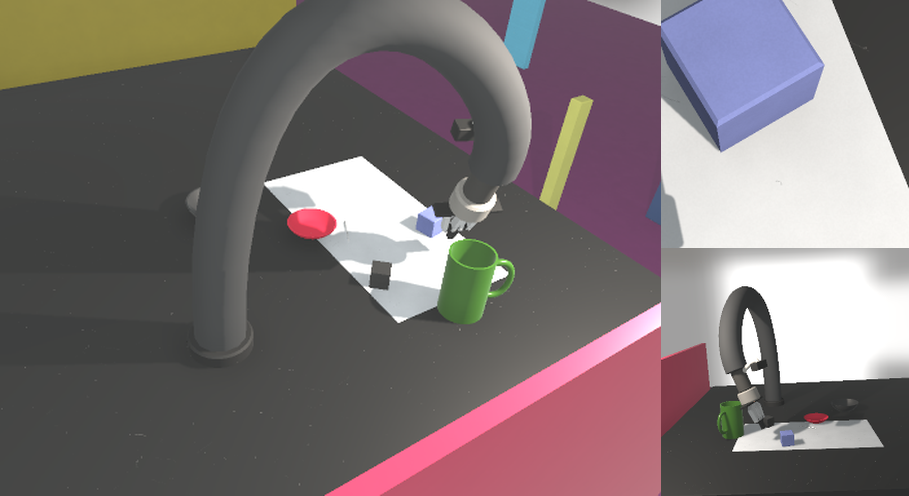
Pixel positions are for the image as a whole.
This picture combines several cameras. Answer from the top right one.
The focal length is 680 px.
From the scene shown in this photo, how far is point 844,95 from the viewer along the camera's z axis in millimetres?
235

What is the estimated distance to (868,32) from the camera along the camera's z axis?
0.792 feet

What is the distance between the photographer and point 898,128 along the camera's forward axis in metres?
0.23

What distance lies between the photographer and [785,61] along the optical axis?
0.20 metres

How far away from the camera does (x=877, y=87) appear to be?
236 millimetres

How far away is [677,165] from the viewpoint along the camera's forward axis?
225 mm

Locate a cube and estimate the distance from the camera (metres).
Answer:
(739, 58), 0.198 metres

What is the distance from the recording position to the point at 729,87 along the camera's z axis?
195 millimetres

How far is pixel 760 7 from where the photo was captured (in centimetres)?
20.2
